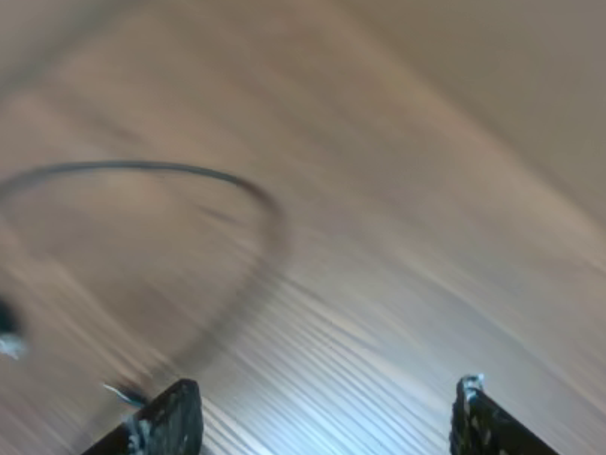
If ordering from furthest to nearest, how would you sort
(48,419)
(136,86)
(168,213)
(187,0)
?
(187,0), (136,86), (168,213), (48,419)

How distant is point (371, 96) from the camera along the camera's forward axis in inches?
19.63

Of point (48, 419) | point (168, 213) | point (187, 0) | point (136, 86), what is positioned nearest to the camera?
point (48, 419)

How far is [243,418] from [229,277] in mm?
115

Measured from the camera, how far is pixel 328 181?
0.462 m

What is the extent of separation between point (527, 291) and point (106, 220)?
1.288 feet

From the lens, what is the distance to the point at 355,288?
0.436 metres

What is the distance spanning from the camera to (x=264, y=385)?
1.308 ft

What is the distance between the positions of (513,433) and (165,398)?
0.056 m

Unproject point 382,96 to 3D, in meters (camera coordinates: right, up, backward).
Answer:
(0.083, 0.135, -0.501)

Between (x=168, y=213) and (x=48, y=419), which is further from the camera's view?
(x=168, y=213)

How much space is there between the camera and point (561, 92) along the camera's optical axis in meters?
0.416

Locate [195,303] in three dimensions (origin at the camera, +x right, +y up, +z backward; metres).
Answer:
(-0.089, -0.063, -0.410)

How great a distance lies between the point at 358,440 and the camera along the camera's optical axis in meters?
0.397

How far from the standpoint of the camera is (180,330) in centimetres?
40.1

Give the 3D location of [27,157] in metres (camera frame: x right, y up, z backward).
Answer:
(-0.231, 0.058, -0.423)

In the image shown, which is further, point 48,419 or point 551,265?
point 551,265

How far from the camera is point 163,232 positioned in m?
0.422

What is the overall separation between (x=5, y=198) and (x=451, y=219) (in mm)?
393

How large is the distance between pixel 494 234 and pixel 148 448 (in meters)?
0.460

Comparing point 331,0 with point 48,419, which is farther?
point 331,0

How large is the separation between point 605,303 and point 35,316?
0.523 metres

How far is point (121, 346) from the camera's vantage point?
391mm
